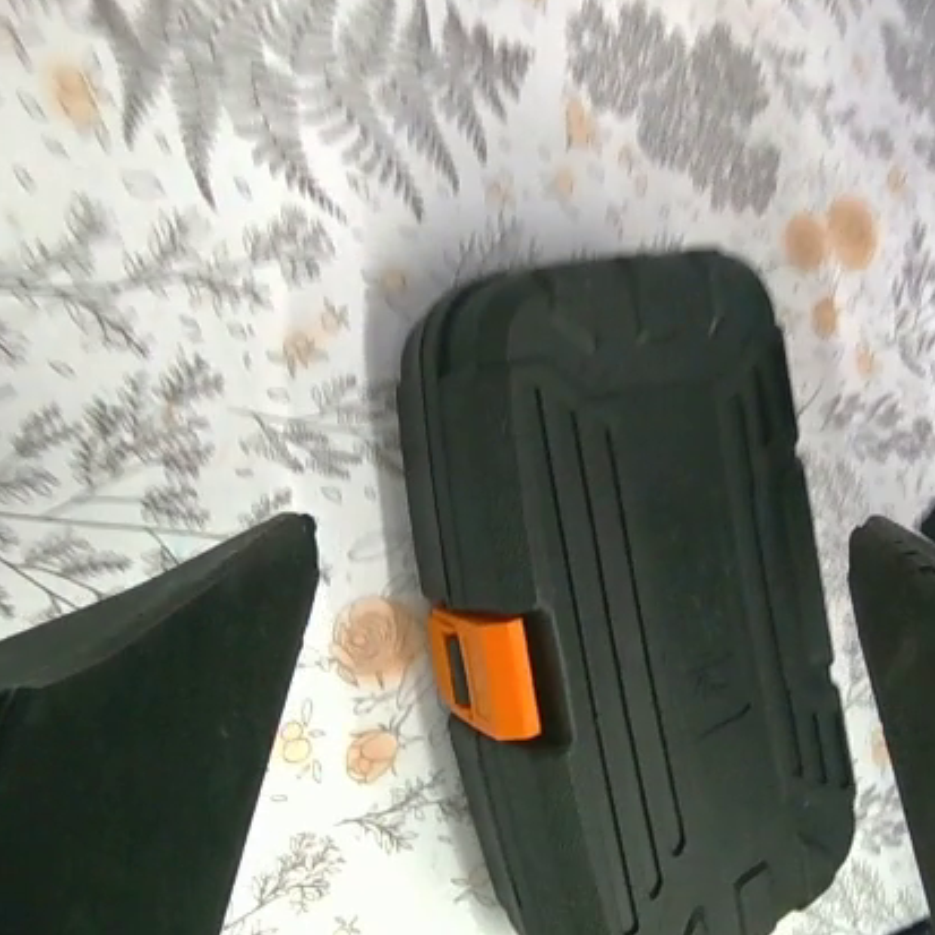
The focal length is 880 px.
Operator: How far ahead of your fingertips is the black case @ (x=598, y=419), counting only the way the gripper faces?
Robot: Roughly 97 millimetres.
